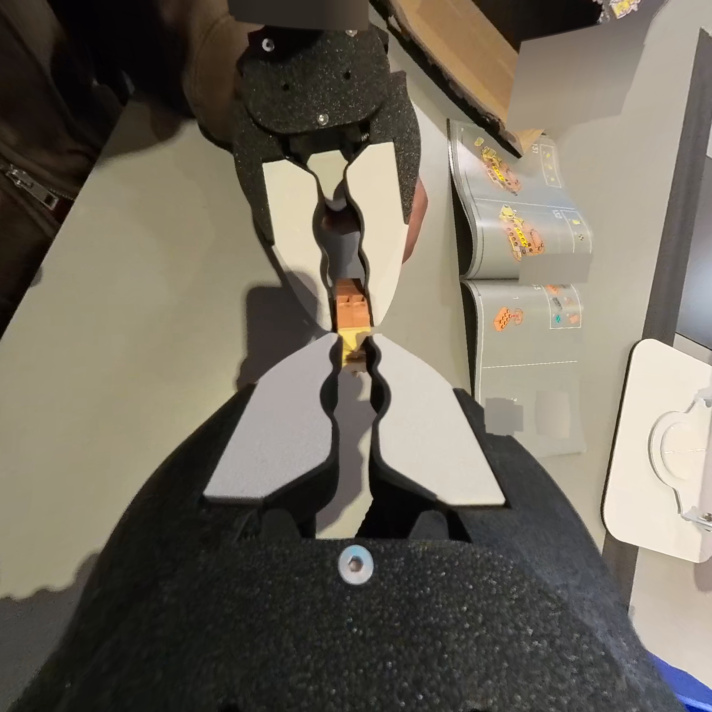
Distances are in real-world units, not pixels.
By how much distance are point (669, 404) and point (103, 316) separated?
57.6cm

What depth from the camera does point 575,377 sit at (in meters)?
0.316

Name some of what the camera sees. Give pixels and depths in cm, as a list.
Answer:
- brown sub-assembly [348, 306]: 15.4 cm
- open instruction booklet [527, 308]: 29.3 cm

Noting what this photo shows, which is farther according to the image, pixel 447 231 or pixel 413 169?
pixel 447 231

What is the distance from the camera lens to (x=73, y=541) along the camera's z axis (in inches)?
8.45

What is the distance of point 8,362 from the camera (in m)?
0.215

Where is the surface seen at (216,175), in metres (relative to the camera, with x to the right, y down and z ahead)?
(-0.121, -0.156, 0.259)

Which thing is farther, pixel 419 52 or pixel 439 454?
pixel 419 52

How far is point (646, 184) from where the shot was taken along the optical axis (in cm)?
37.1

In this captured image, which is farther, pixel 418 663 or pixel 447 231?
pixel 447 231

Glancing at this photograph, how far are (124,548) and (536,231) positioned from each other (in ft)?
1.155

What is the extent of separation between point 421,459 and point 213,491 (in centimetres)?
4.8

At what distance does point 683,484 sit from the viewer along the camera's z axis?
0.335 metres

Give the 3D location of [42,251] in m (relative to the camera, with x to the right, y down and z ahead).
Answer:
(-0.239, -0.080, 0.228)

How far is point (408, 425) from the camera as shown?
0.269 ft

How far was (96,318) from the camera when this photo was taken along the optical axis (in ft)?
0.753

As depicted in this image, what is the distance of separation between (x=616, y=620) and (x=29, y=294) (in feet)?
1.126

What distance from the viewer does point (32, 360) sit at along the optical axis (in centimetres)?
21.8
